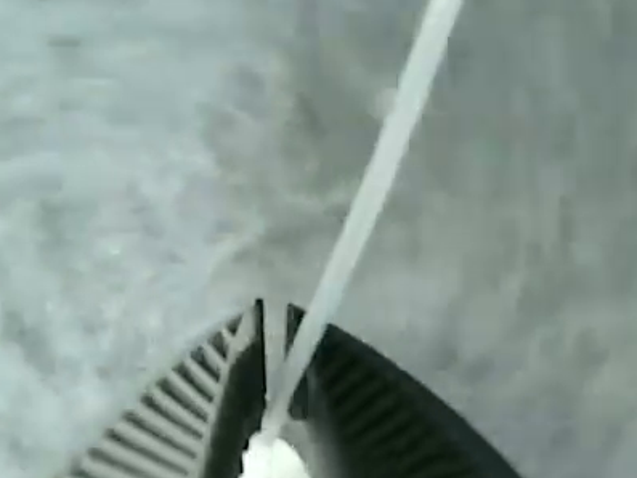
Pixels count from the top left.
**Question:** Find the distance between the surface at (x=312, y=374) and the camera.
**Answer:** About 0.116 m.

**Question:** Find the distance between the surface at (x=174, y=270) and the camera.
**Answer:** About 0.141 m.

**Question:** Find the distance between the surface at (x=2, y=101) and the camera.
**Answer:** About 0.134 m.

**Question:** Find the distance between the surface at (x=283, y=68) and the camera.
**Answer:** About 0.130 m.

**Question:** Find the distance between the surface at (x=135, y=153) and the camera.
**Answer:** About 0.135 m.

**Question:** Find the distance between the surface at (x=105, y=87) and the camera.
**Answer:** About 0.132 m.

